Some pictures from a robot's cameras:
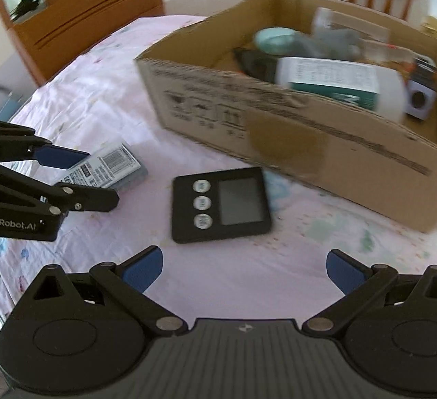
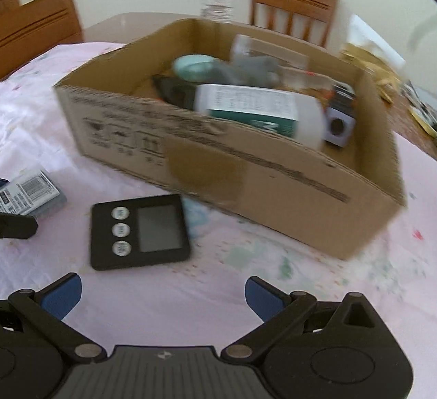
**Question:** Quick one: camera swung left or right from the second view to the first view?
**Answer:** Left

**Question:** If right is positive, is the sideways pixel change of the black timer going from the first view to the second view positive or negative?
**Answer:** Negative

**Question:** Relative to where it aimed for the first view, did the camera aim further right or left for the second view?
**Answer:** Right

